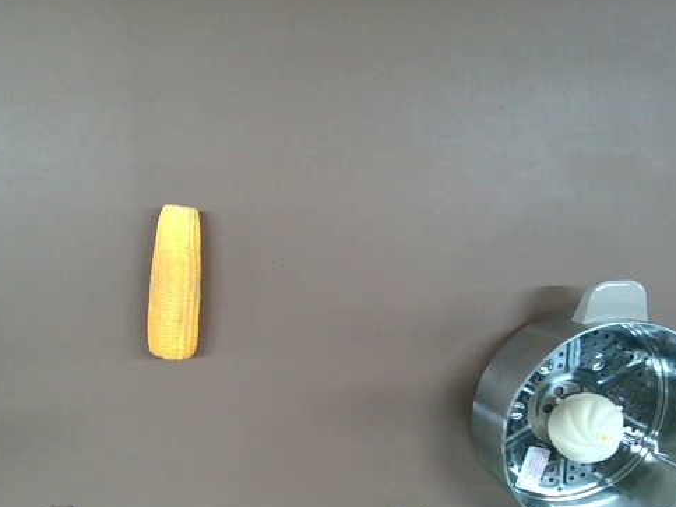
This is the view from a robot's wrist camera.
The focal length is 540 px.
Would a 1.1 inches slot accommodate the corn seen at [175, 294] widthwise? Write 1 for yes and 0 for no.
0
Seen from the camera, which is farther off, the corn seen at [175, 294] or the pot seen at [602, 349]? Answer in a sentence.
Measured from the camera, the farther of the corn seen at [175, 294] and the pot seen at [602, 349] is the pot.
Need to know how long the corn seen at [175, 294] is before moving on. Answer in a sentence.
The overall length of the corn seen at [175, 294] works out to 6.0 inches.
